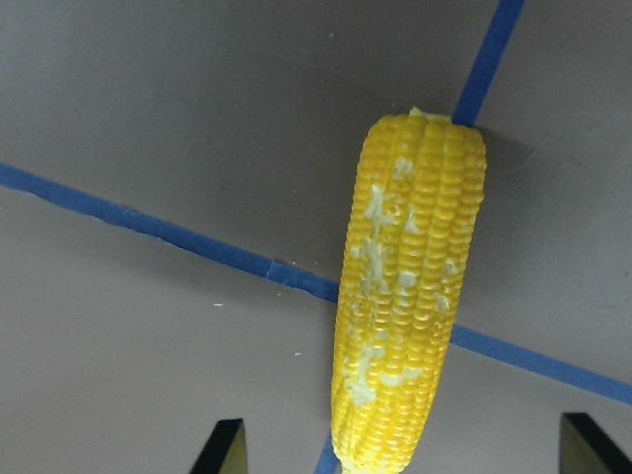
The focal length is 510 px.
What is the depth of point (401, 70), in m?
0.219
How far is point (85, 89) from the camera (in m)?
0.223
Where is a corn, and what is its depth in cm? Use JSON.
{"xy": [421, 165], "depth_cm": 18.1}
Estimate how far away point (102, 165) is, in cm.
23.0
